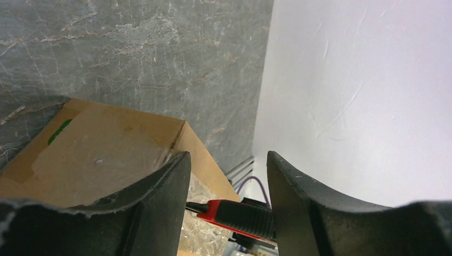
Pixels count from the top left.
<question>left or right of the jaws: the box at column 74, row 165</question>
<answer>Easy: left.</answer>
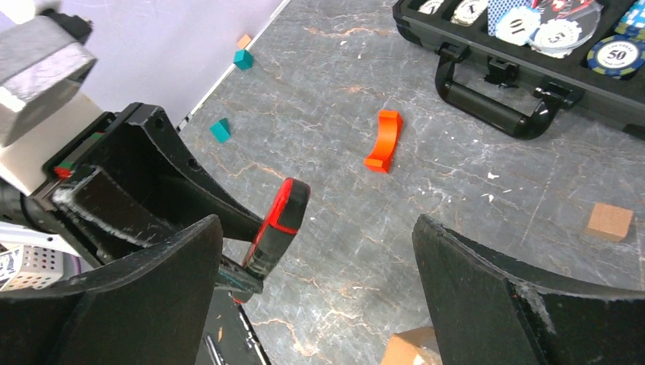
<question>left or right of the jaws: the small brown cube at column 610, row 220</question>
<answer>Easy: right.</answer>
